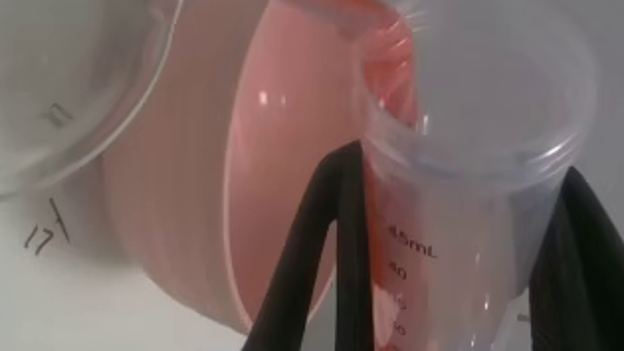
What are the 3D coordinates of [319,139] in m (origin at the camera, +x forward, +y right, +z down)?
(0.316, 0.005, -0.017)

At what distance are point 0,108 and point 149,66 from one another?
0.046m

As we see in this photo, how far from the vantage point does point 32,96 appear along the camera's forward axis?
21.9 cm

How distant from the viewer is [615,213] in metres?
0.356

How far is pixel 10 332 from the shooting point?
22.2cm

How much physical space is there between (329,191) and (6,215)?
14.2 cm

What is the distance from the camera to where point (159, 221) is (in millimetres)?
212

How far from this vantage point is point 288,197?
316 mm

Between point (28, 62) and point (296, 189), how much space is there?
0.451 feet

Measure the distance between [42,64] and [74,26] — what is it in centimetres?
1.9

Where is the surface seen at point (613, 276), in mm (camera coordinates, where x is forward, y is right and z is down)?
(85, 42, 14)

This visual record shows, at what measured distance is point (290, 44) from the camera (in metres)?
0.293

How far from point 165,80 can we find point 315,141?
11.6cm

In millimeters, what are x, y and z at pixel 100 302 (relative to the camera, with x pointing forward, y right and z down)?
(263, -82, 50)

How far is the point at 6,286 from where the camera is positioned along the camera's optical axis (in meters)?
0.218

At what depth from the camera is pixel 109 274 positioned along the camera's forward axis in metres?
0.267

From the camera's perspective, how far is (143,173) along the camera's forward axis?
0.695ft

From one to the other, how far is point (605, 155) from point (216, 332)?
0.770 ft
